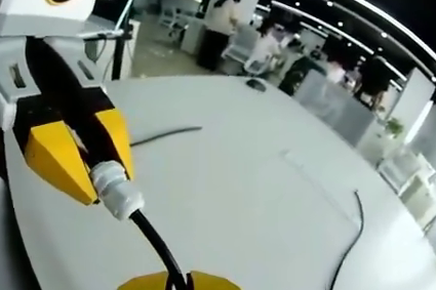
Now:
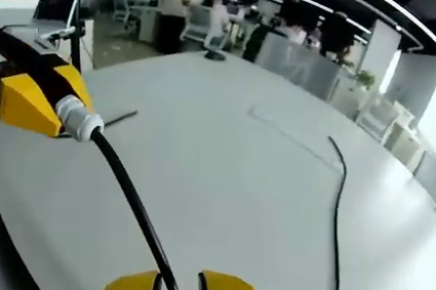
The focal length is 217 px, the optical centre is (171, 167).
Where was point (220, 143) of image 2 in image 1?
[248, 184]
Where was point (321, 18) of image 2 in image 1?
[362, 59]
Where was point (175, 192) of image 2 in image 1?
[197, 230]
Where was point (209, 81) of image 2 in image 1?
[247, 112]
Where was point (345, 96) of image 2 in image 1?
[371, 142]
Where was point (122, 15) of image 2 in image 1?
[168, 21]
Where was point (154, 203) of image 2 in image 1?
[175, 238]
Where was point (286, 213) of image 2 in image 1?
[297, 267]
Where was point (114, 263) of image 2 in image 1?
out of view
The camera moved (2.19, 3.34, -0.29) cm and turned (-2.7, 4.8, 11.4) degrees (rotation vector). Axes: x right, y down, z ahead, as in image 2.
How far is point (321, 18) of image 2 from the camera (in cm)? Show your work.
Same point in image 1: (362, 59)
Lens distortion: too large to triangulate
Depth by eye ≈ 217.2 cm
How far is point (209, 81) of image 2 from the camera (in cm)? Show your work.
Same point in image 1: (247, 112)
Lens distortion: too large to triangulate
Depth by eye ≈ 66.2 cm
